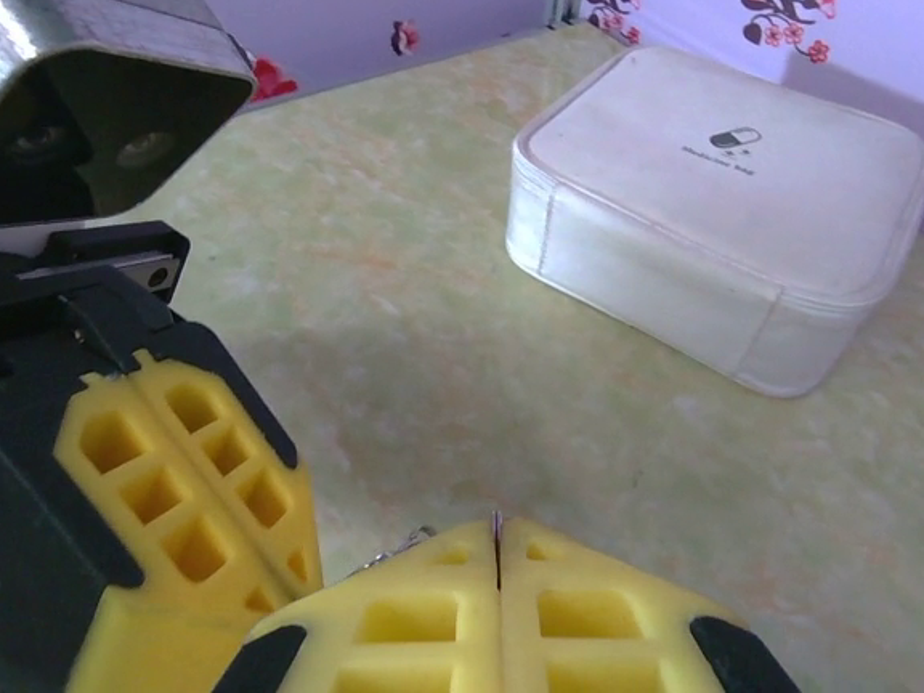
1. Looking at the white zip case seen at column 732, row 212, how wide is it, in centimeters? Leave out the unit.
25.6
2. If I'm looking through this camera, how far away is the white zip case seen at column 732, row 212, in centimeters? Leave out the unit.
39.6
